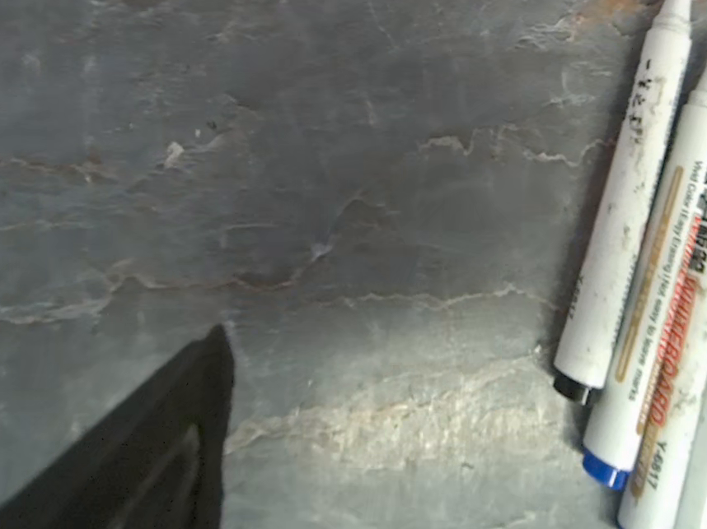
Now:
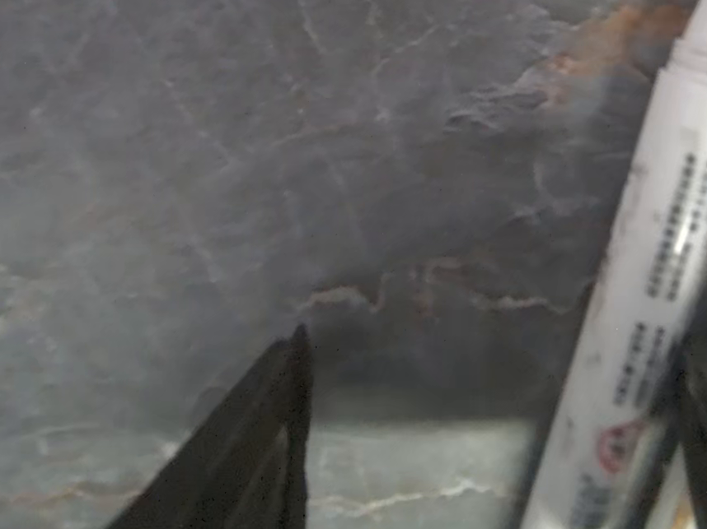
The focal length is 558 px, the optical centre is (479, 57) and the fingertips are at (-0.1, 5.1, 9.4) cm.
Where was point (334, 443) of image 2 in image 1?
[429, 249]
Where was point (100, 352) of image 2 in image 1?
[285, 167]
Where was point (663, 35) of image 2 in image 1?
[627, 12]
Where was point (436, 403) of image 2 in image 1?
[497, 223]
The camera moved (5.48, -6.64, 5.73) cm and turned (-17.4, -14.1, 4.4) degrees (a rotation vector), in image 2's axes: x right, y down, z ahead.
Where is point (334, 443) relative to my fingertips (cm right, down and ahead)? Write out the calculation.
Match in image 1: (429, 249)
Lens distortion: small
Corrected for the turn = (429, 249) rotated by (17.4, 14.1, -4.4) degrees = (575, 71)
Parallax in y = 71 − 443 = -372 px
Pixels from centre = 71 − 57 = 14 px
Depth = (focal length × move down − pixels from centre × move ahead) / parallax = (558 × (-6.64) − 14 × 5.73) / (-372) = (-3705.12 − 80.22) / (-372) = -3785.34 / (-372) = 10.2 cm
Right of the camera ≈ -2.7 cm
Down from the camera ≈ 6.6 cm
Offset = (right, down, depth) − fingertips = (-2.7, 6.6, 10.2) − (-0.1, 5.1, 9.4) = (-2.6, 1.5, 0.8) cm
Between the fingers? maybe
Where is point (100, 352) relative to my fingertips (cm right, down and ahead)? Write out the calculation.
Match in image 1: (285, 167)
Lens distortion: small
Corrected for the turn = (285, 167) rotated by (17.4, 14.1, -4.4) degrees = (434, 3)
Parallax in y = 3 − 352 = -349 px
Pixels from centre = 3 − 57 = -54 px
Depth = (focal length × move down − pixels from centre × move ahead) / parallax = (558 × (-6.64) − (-54) × 5.73) / (-349) = (-3705.12 − (-309.42)) / (-349) = -3395.7 / (-349) = 9.7 cm
Right of the camera ≈ -6.6 cm
Down from the camera ≈ 4.8 cm
Offset = (right, down, depth) − fingertips = (-6.6, 4.8, 9.7) − (-0.1, 5.1, 9.4) = (-6.5, -0.3, 0.3) cm
Between the fingers? no
